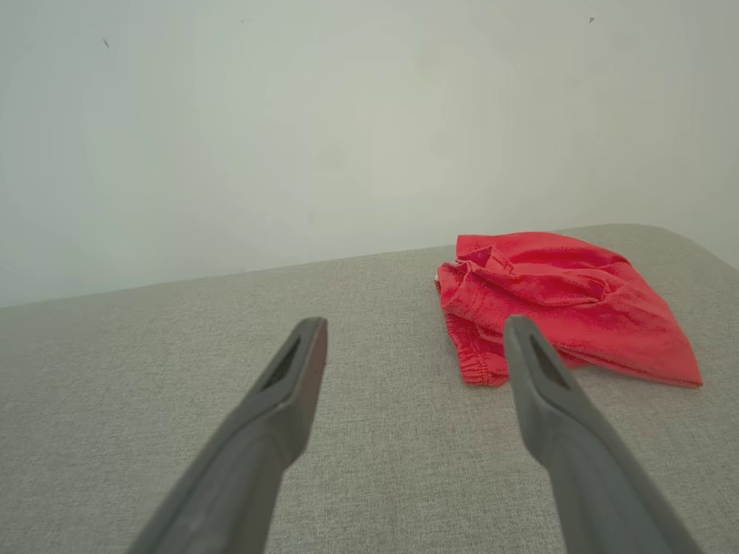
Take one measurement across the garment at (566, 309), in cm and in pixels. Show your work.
Actual span: about 15.0 cm
Edges: (441, 308), (670, 310)
Apparent span = sqrt((670 - 441)^2 + (310 - 308)^2) = 229 px
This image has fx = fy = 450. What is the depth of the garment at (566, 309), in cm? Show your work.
Depth = focal length * actual span / apparent span = 450 * 15.0 / 229 = 29.5 cm
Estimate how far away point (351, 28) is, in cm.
50.2
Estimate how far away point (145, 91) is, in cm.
51.4
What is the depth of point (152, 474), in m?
0.242
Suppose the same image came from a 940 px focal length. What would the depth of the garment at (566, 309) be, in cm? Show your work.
Depth = focal length * actual span / apparent span = 940 * 15.0 / 229 = 61.6 cm
